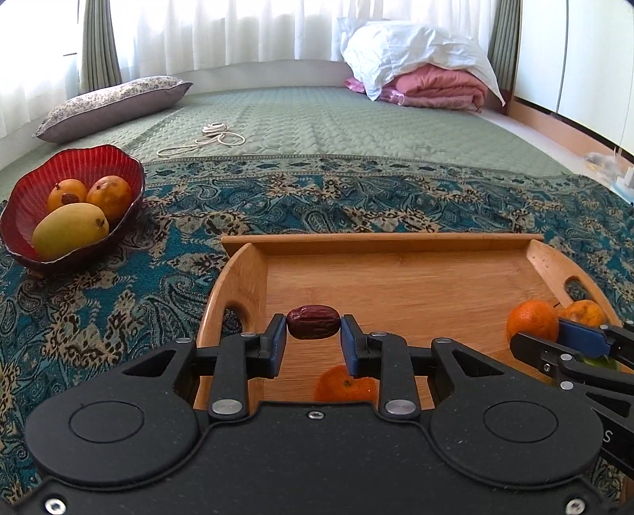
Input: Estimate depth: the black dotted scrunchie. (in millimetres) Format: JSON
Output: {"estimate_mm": null}
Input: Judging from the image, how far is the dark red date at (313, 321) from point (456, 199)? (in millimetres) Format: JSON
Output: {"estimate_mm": 339}
